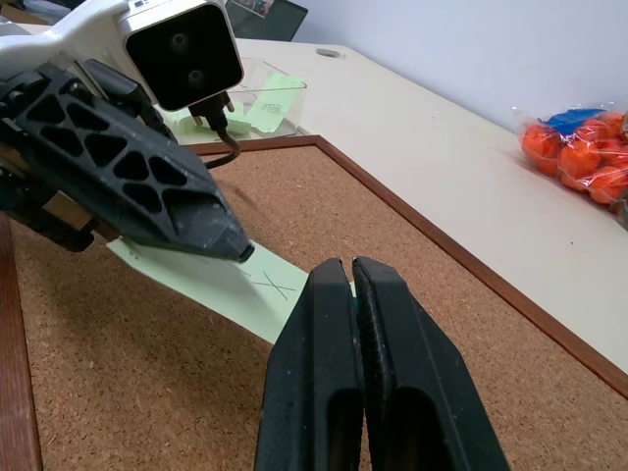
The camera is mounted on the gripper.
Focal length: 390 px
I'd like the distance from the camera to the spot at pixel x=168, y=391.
Around 16.0 cm.
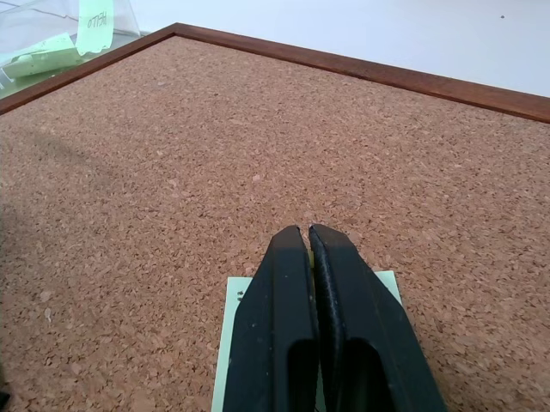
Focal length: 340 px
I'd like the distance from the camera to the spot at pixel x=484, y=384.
Around 8.0 cm.
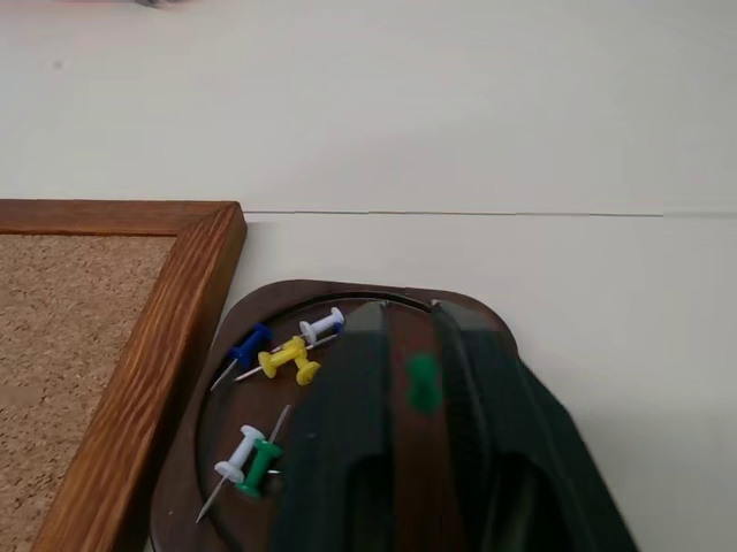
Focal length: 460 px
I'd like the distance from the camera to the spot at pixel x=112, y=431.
Around 11.9 cm.
